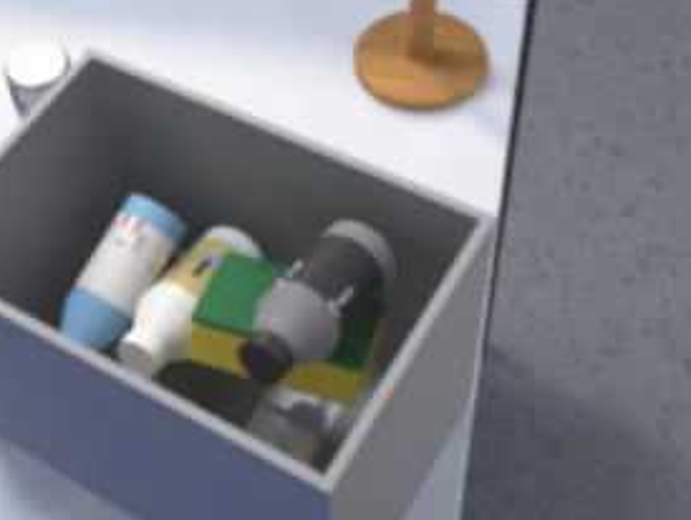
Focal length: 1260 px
(1) Quick check: how far is the bottle located at column 119, row 273 from point column 167, row 167? Give it in millimeters.
Solution: 103 millimeters
(2) Quick check: how far is point column 175, row 203 from point column 46, row 445? Give it in millimeters.
Solution: 199 millimeters
(3) Quick check: how far is point column 54, row 392 from point column 308, row 387? Give it in millimeters.
Solution: 157 millimeters
(4) Quick check: how far is point column 452, row 390 from point column 112, row 427? Give it in millimeters.
Solution: 230 millimeters
(5) Please tell me the depth of point column 308, row 387 as seen from the camera. Give it in millimeters.
Solution: 777 millimeters
(6) Distance of the bottle located at column 119, row 273 from the lens? Give it in millimeters.
Solution: 828 millimeters
(7) How far away does point column 112, row 427 sit from the point where this was shot? Give it in millimeters.
Solution: 762 millimeters
